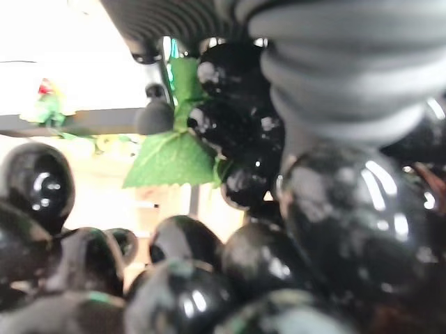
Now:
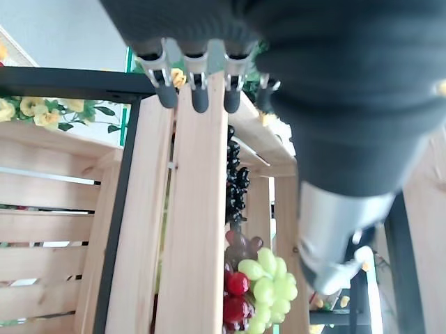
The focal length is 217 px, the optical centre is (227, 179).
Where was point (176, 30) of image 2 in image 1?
on the gripper
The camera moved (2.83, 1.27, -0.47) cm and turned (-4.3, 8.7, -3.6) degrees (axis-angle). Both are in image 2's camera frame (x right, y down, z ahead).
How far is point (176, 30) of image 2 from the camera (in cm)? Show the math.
Match in image 1: it moves with the camera, so can't triangulate
Estimated depth ≈ 7.3 cm
